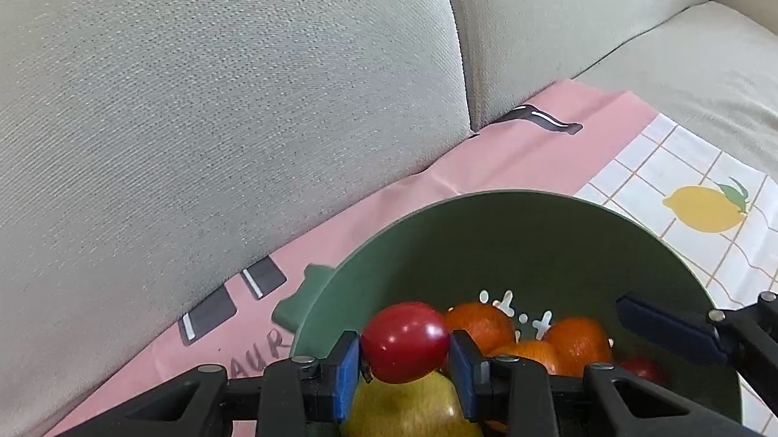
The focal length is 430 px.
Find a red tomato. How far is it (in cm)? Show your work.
Pixel: (403, 341)
Opposite edges: (387, 307), (423, 377)
Apparent size = sqrt((423 - 387)^2 + (377 - 307)^2) = 79 px
Actual size: about 2.7 cm
Depth = focal length * actual size / apparent size = 430 * 2.7 / 79 = 14.7 cm
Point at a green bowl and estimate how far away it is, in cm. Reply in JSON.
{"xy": [522, 229], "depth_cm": 21.4}
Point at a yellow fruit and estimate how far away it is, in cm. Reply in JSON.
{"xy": [407, 419], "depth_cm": 16.5}
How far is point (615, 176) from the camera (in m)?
0.310
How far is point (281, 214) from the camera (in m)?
0.296
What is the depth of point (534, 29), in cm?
36.9
